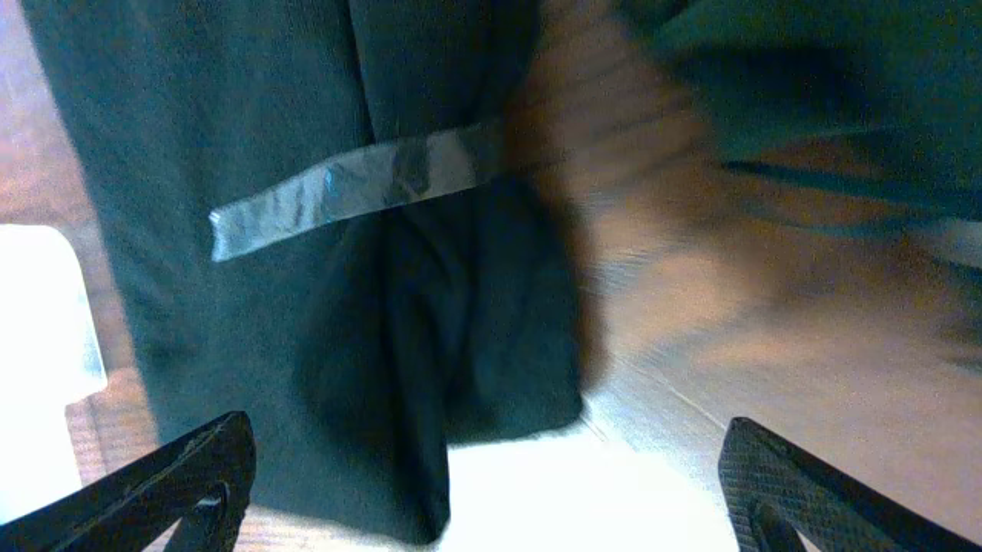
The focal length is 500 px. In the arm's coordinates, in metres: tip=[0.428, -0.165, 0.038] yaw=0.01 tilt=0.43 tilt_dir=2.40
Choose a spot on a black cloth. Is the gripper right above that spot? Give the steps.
Black cloth: at (379, 331)
Spot straight below the gripper: (539, 377)
Offset right in the image ≈ -0.042 m
Offset up in the image ≈ 0.012 m
Image right, in the arm's axes = (cos(yaw), sin(yaw)) = (cos(0.01), sin(0.01)) = (1.000, 0.010)
Image up, in the arm's axes = (-sin(yaw), cos(yaw)) = (-0.010, 1.000)
Move = offset right × image right + offset up × image up = -0.042 × (1.000, 0.010) + 0.012 × (-0.010, 1.000) = (-0.042, 0.012) m
New position = tip + move = (0.428, -0.165) + (-0.042, 0.012) = (0.386, -0.153) m
Length of the move = √((-0.042)² + 0.012²) = 0.044 m
Lined up (within 0.02 m)? 0.044 ≥ 0.02, so no
